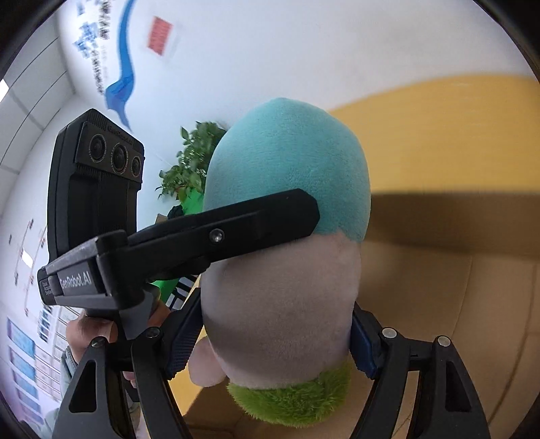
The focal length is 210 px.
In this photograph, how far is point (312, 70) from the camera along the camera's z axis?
53.4 centimetres

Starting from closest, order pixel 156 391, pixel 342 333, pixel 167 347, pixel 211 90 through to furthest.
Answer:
pixel 156 391
pixel 167 347
pixel 342 333
pixel 211 90

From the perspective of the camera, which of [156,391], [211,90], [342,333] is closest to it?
[156,391]

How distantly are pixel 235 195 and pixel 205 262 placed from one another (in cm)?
3.1

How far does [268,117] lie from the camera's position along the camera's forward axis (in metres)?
0.085

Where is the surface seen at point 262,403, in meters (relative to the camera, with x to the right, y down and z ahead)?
(-0.004, 0.086, 0.080)

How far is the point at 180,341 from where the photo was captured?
0.072m

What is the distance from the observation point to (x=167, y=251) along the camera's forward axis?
0.200ft

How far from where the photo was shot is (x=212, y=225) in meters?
0.068

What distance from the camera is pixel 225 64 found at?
647 millimetres

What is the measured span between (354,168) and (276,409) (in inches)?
4.95

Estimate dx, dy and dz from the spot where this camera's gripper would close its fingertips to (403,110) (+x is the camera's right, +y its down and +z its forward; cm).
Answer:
(31.7, -33.2, 22.5)

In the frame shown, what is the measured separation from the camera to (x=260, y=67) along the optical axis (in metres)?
0.607

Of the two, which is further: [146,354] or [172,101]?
[172,101]

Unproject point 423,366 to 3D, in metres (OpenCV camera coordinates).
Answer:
(0.064, 0.055, 0.055)

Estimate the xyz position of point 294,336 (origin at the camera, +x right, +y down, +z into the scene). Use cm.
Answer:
(1.0, 4.3, 8.0)

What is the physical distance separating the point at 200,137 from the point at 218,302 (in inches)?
48.97

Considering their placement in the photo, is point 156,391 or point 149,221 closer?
point 156,391

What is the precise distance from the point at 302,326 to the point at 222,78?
40.18 inches

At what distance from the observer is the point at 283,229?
2.99 inches

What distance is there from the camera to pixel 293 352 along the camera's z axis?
0.080 meters

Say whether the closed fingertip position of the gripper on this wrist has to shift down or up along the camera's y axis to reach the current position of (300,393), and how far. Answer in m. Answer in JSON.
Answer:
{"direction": "down", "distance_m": 0.042}

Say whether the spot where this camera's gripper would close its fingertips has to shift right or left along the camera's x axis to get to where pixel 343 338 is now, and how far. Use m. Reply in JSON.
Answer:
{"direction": "right", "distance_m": 0.034}

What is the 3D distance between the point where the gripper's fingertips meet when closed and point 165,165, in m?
2.466

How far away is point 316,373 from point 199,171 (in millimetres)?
1219

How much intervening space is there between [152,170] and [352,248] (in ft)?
8.296
